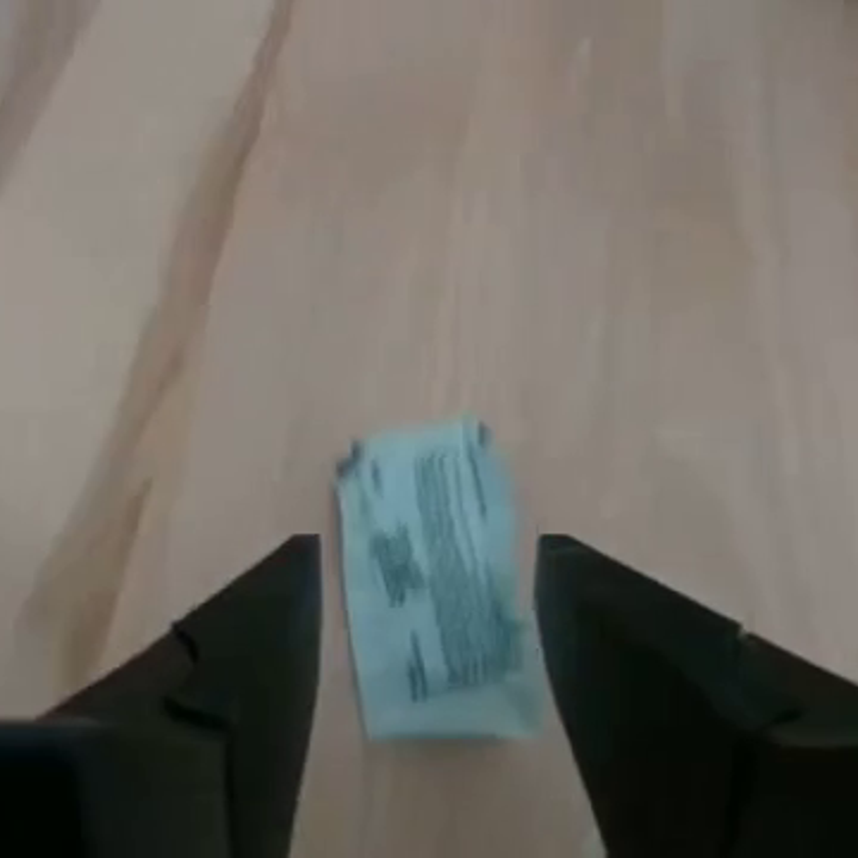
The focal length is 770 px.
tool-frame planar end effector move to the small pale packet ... Right by 1 cm, then down by 2 cm.
